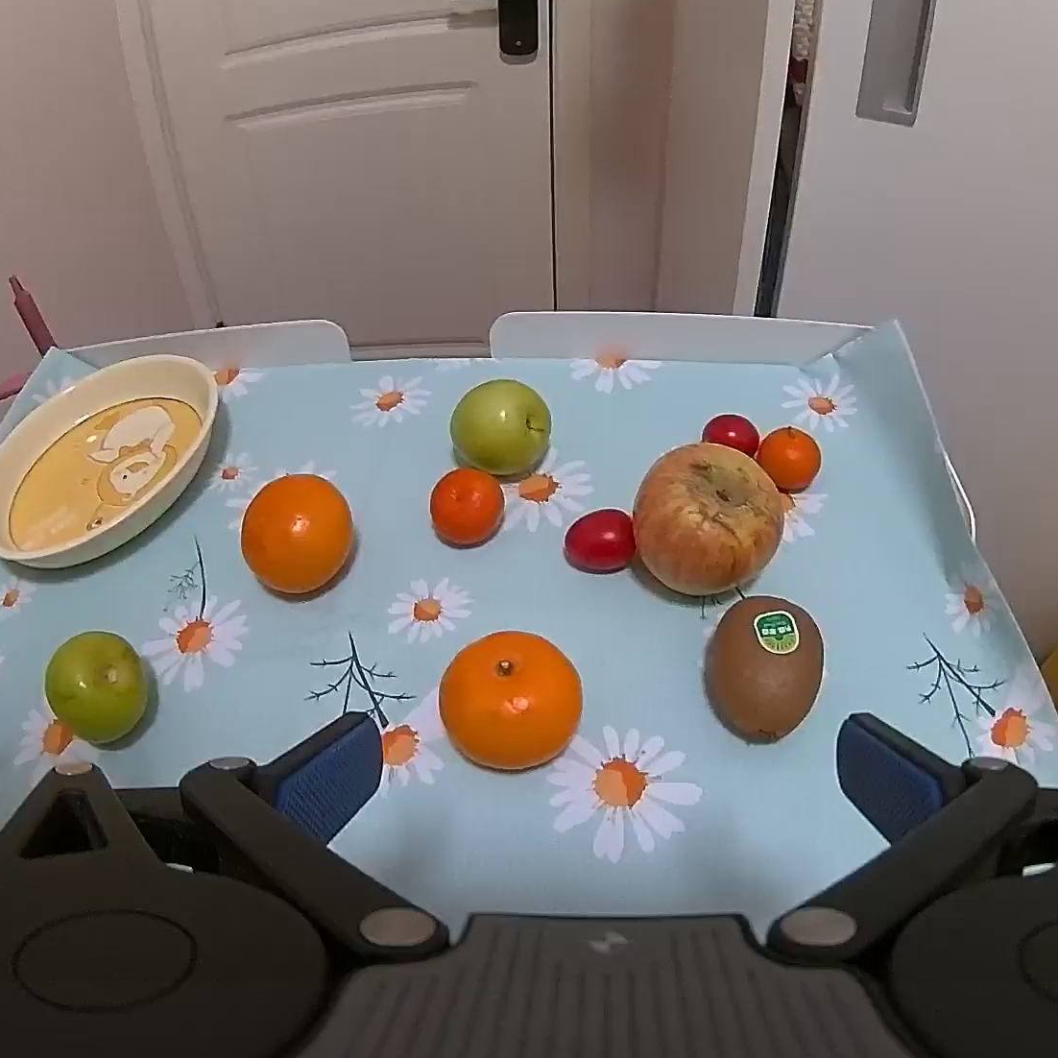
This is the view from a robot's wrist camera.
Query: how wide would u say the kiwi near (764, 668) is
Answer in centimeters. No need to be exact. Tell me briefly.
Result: The width across the kiwi near (764, 668) works out to 5 cm.
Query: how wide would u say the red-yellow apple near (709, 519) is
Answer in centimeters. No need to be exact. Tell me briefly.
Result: The width across the red-yellow apple near (709, 519) works out to 7 cm.
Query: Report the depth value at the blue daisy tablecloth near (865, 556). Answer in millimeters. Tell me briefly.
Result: From the viewpoint of this photo, the blue daisy tablecloth near (865, 556) is 374 mm away.
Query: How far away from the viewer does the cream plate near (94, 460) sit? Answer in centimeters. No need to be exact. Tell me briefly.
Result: In this image, the depth of the cream plate near (94, 460) is roughly 41 cm.
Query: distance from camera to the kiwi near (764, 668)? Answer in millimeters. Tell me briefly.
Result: In this image, the depth of the kiwi near (764, 668) is roughly 287 mm.
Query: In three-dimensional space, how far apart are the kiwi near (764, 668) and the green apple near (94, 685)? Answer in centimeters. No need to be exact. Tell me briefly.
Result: distance from the kiwi near (764, 668) to the green apple near (94, 685) is roughly 30 cm
